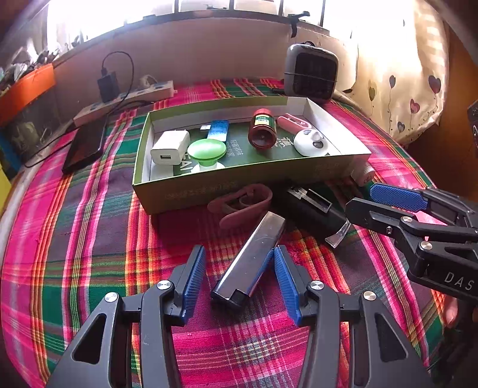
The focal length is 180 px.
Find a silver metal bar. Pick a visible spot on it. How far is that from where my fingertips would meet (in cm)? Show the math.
Where the fingertips would meet: at (238, 250), depth: about 13.1 cm
Silver metal bar: at (249, 263), depth: about 11.2 cm
Forward = object depth - fingertip depth = 11.2 - 13.1 = -1.9 cm
Right of the fingertips: about 0.7 cm
Down from the fingertips: about 0.4 cm
Distance = sqrt(forward^2 + right^2 + down^2) = sqrt((-1.9)^2 + 0.7^2 + 0.4^2) = 2.1 cm
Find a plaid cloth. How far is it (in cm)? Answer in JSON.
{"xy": [89, 238], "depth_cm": 12.5}
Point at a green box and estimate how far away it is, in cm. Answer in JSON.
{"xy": [226, 187], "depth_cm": 14.3}
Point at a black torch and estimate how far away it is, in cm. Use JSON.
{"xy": [310, 209], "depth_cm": 13.1}
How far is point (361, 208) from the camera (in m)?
0.106
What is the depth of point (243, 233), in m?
0.140
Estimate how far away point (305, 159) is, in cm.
14.5
